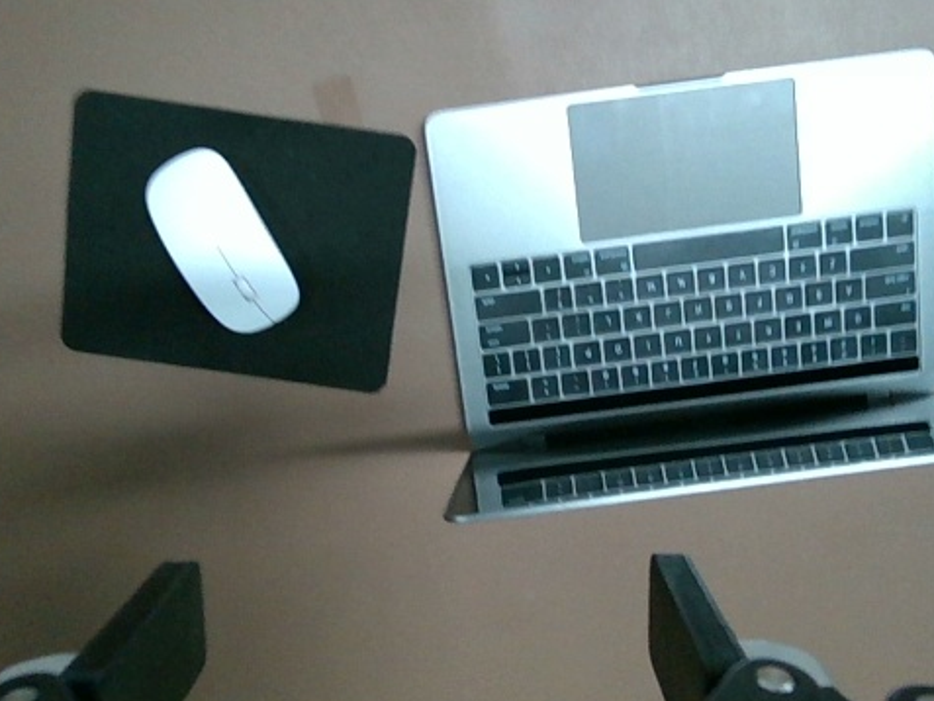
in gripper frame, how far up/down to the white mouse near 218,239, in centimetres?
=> 6.6 up
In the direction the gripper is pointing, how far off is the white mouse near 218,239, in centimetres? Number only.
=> 28.5
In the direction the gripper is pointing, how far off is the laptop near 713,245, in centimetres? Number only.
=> 30.4
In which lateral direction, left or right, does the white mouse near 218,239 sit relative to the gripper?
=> left
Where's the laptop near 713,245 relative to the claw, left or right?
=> right
